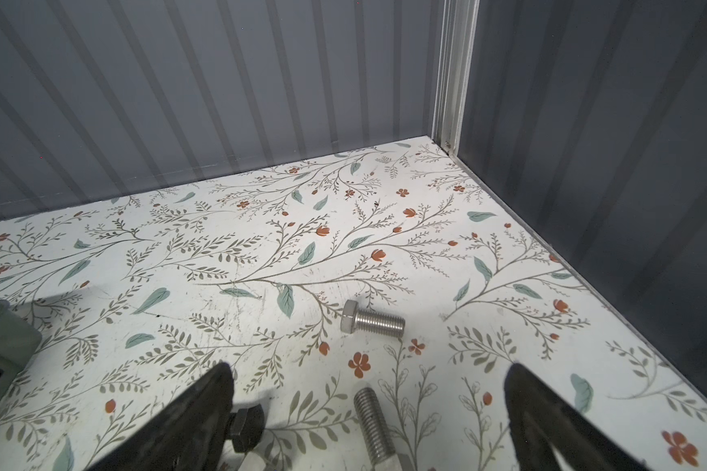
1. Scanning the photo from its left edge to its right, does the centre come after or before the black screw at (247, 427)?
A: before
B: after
B: after
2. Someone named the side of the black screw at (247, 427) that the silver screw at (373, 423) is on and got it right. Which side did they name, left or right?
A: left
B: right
B: right
